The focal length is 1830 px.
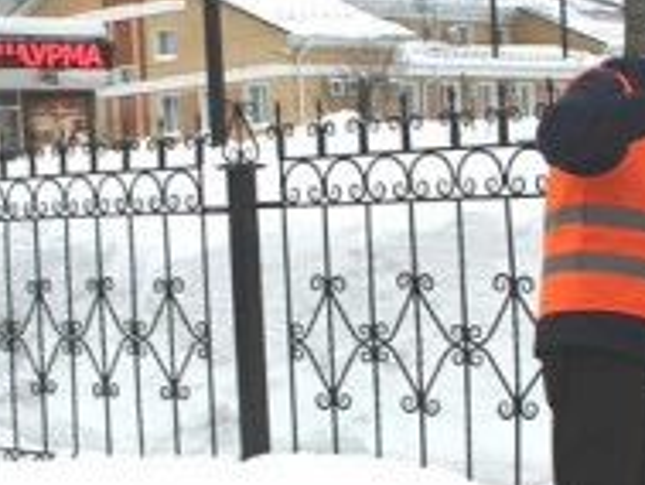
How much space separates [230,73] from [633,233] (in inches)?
1641

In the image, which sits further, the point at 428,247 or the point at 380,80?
the point at 380,80

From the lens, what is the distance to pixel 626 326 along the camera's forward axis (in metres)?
4.41

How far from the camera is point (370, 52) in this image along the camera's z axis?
44.6 meters

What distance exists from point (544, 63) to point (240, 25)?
8.01 m

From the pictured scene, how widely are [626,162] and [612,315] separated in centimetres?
38

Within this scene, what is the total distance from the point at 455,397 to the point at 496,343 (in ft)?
1.09

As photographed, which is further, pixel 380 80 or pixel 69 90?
pixel 380 80

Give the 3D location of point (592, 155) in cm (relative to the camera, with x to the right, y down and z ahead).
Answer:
(63, -20, 424)

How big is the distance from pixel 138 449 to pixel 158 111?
38.4 m

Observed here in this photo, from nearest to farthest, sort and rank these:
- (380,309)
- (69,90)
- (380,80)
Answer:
1. (380,309)
2. (69,90)
3. (380,80)

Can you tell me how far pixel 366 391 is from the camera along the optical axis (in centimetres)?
882

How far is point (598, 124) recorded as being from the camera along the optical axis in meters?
4.21

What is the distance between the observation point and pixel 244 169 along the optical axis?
7.40m

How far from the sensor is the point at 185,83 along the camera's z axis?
150ft

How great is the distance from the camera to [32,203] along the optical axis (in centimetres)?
856

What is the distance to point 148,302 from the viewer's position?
33.9ft

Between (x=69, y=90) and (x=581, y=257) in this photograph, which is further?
(x=69, y=90)

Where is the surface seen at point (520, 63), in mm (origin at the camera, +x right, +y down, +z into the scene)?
(4472, -4039, 41332)

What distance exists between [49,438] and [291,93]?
35423 mm

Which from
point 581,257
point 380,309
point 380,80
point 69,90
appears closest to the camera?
point 581,257

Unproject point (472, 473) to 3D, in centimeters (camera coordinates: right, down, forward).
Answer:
(61, 94, 744)

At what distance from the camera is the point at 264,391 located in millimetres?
7487
